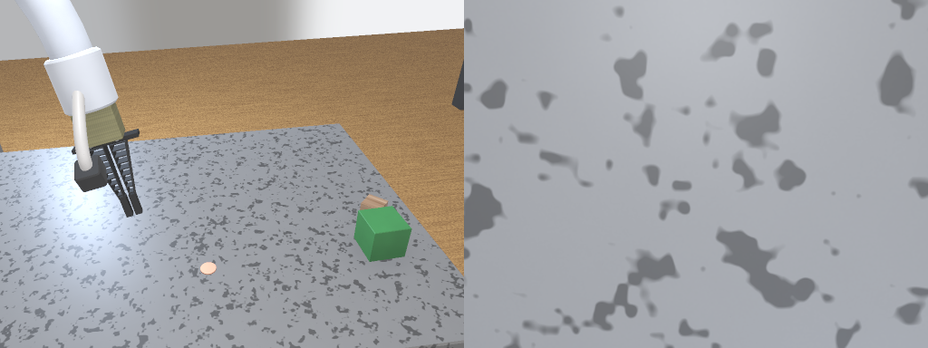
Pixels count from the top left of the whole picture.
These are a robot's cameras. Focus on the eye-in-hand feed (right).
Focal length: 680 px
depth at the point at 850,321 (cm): 17.0
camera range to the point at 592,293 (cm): 17.7
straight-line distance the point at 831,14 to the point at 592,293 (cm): 9.0
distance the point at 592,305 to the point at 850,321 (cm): 6.6
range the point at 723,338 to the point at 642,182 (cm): 4.6
